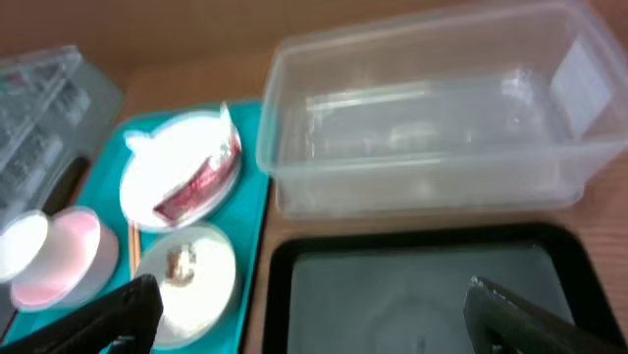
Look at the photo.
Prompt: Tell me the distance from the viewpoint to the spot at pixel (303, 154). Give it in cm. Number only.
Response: 41.9

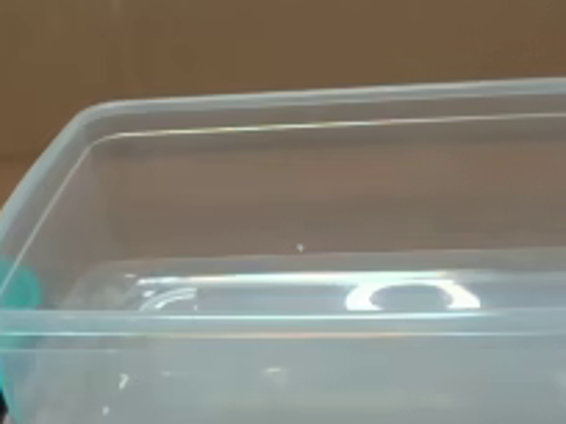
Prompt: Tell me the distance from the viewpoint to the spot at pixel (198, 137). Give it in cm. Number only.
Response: 43.5

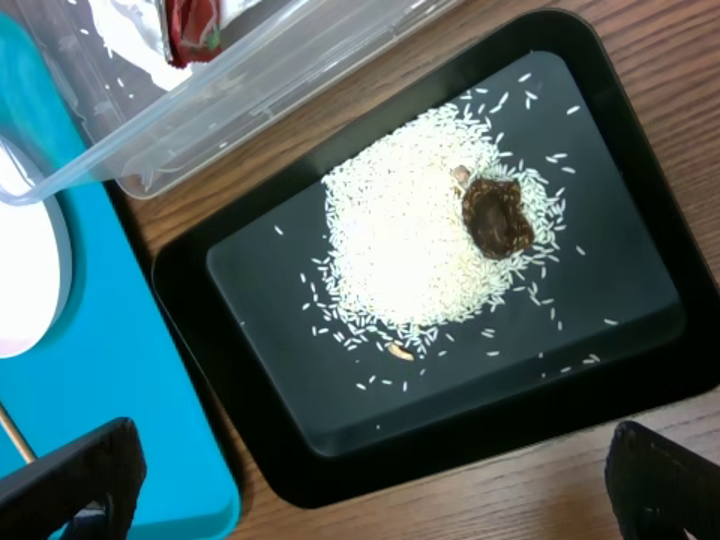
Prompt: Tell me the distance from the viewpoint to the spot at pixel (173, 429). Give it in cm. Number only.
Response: 37.8

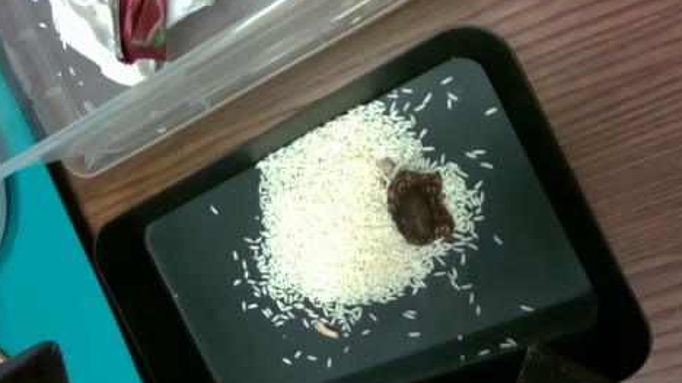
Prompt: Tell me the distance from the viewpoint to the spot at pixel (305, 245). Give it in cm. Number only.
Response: 29.8

